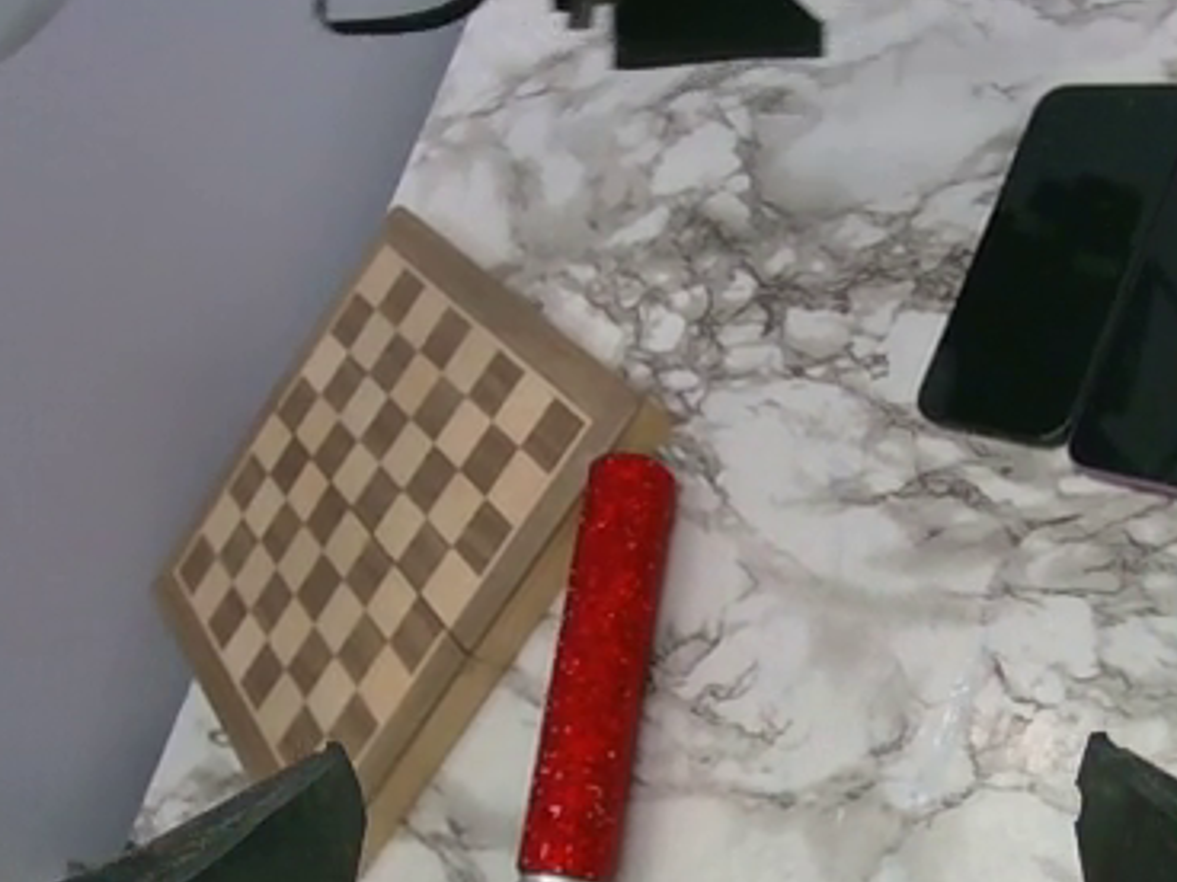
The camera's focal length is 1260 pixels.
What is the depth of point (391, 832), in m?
0.617
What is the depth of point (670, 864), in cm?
51.2
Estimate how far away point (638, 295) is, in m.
0.631
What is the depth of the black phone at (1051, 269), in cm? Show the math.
Physical size: about 14.8 cm
Edge pixels: (984, 432), (1127, 86)
Size in the image = sqrt((1127 - 984)^2 + (432 - 86)^2) = 374 px
Distance = focal length * physical size / size in the image = 1260 * 14.8 / 374 = 49.9 cm
